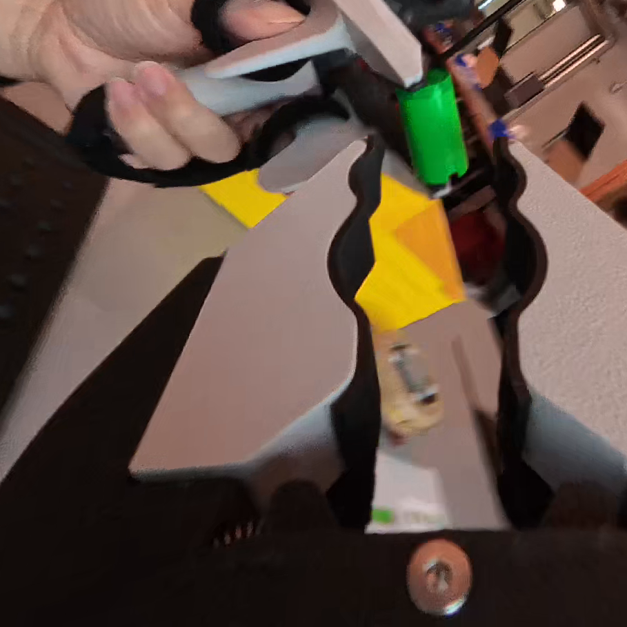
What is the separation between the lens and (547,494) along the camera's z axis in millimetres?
628

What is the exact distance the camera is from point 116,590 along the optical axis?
0.066 metres

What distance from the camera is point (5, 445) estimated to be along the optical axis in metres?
0.312

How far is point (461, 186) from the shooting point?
3322 mm

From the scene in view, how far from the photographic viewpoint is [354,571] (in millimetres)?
57

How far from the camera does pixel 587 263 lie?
0.083 m

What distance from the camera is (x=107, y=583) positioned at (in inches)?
2.62

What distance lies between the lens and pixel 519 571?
5.4 centimetres

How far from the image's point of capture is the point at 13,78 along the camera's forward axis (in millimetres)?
264
